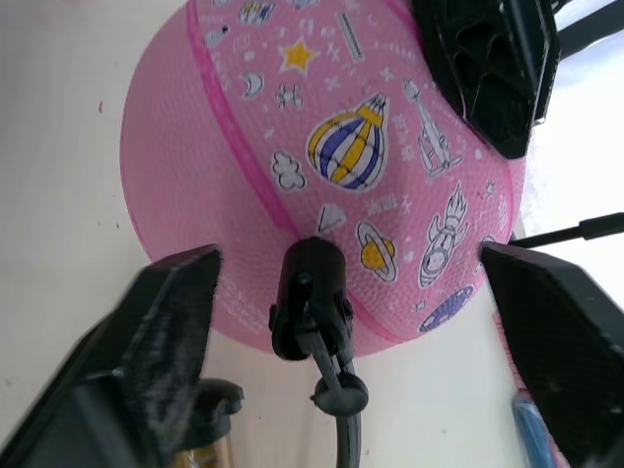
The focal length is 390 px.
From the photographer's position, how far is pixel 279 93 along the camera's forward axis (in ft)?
0.335

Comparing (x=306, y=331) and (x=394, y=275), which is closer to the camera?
(x=306, y=331)

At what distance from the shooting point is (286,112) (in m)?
0.102

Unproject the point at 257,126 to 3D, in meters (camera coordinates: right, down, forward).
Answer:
(-0.014, -0.029, 0.103)

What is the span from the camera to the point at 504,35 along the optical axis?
0.095m

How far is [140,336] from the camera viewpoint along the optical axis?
59mm

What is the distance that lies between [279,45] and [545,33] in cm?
6.8

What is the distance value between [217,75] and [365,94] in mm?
41

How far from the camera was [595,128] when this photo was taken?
73.5 centimetres

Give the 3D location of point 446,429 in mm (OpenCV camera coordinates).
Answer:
(121, 176, 345)

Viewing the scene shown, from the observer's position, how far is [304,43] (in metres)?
0.103

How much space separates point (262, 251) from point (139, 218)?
50 millimetres

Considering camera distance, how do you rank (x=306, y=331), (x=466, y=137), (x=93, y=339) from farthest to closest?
(x=466, y=137) > (x=306, y=331) > (x=93, y=339)

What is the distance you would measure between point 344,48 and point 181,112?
0.160 ft

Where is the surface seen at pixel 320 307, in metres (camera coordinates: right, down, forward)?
(0.002, 0.016, 0.084)

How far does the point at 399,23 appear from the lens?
0.348 feet

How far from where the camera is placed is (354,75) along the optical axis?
10.3 cm

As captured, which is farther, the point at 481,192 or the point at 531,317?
the point at 481,192

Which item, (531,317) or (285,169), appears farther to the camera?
(285,169)

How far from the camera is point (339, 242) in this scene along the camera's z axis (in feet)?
0.346

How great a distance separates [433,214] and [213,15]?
8.5 cm

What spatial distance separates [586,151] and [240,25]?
846 millimetres

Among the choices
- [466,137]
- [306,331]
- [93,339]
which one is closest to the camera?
[93,339]
